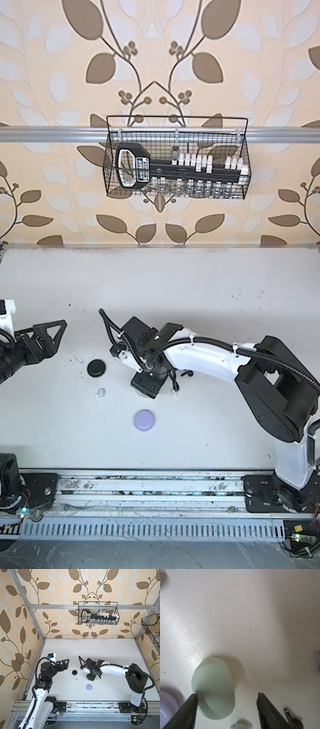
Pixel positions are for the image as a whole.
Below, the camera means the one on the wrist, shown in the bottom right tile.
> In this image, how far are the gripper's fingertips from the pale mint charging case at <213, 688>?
Approximately 15 millimetres
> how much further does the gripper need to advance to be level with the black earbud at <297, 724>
Approximately 9 millimetres
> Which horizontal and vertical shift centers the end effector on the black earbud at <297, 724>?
Right: 90 millimetres; down: 59 millimetres
